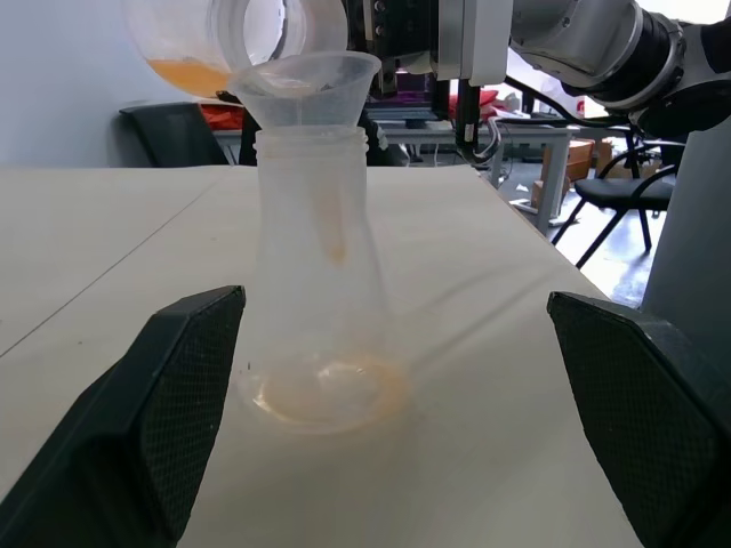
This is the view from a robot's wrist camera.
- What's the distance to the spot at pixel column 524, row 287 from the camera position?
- Looks like 35.4 centimeters.
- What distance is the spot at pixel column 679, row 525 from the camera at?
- The depth is 6.2 centimeters.
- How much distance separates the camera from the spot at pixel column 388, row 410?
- It's 22.0 centimeters away.
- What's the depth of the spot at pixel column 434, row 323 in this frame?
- The depth is 30.0 centimeters.
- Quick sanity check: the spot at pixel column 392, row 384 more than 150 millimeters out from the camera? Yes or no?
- yes
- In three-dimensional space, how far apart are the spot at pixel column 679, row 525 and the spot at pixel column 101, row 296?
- About 37.1 centimeters apart.
